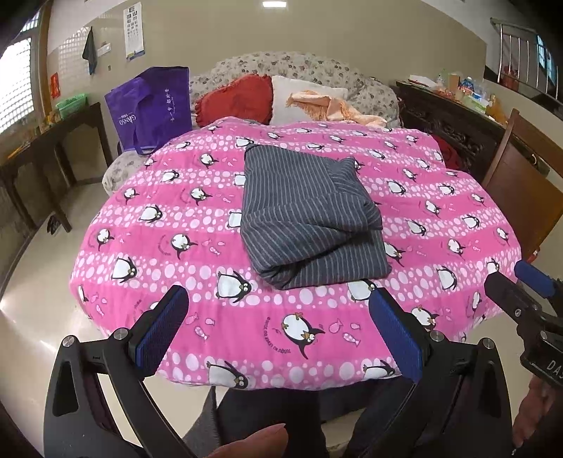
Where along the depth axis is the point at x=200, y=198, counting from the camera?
0.446 meters.

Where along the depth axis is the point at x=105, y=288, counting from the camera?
0.267 meters.

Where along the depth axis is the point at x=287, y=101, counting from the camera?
0.925 meters.

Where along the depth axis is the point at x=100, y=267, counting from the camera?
0.294 meters.

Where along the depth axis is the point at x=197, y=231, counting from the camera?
0.380 meters.

